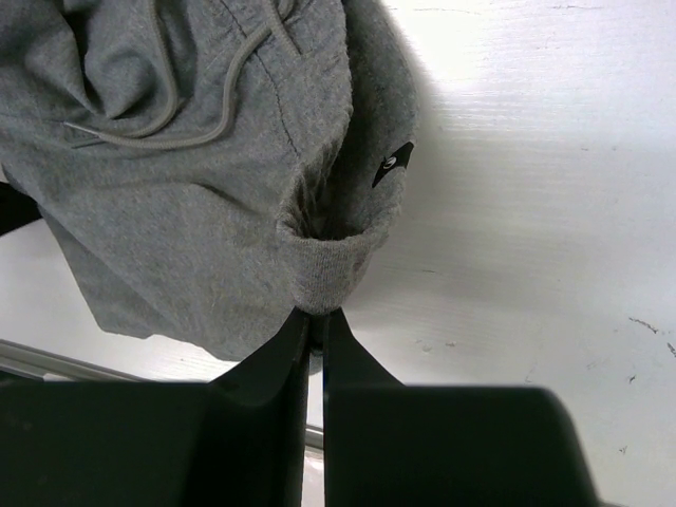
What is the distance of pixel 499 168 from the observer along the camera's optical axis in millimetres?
202

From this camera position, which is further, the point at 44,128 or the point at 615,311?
the point at 44,128

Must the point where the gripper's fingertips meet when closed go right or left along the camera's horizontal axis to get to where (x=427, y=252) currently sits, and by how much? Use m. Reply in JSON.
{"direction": "right", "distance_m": 0.057}

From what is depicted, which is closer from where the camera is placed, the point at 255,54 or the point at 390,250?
the point at 255,54

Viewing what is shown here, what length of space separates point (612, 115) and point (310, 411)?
0.648 ft

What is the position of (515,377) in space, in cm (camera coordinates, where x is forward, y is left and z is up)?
(25.3, -10.9, -7.2)

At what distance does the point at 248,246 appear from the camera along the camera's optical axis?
246 mm

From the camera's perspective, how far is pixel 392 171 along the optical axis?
182 millimetres

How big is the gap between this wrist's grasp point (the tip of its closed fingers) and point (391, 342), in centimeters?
13.5

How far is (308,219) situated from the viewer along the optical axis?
0.494 ft

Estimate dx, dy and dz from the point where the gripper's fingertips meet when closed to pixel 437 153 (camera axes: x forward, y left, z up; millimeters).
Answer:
(59, -56, 70)

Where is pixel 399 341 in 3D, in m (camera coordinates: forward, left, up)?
(0.269, -0.040, -0.053)

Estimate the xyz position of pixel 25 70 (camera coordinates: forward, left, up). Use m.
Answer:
(0.238, 0.181, 0.110)

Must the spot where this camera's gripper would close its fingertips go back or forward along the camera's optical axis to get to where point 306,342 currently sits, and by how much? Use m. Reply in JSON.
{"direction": "back", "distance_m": 0.048}

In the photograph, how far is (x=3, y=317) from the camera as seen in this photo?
0.426 meters

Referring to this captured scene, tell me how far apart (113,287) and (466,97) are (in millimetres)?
273

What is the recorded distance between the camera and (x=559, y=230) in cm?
20.5

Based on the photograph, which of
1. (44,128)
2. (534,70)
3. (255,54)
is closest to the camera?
(534,70)

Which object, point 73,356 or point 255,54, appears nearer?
point 255,54

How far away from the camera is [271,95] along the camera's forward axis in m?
0.212

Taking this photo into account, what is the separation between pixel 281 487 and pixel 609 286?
20.7 centimetres

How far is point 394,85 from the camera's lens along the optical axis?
193mm

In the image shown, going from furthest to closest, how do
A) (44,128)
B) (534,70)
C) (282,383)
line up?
(44,128)
(534,70)
(282,383)

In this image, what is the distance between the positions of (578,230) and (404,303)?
0.337 ft

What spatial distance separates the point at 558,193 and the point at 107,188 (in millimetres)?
266

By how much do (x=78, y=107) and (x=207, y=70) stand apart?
0.094 meters

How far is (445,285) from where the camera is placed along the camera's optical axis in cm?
24.1
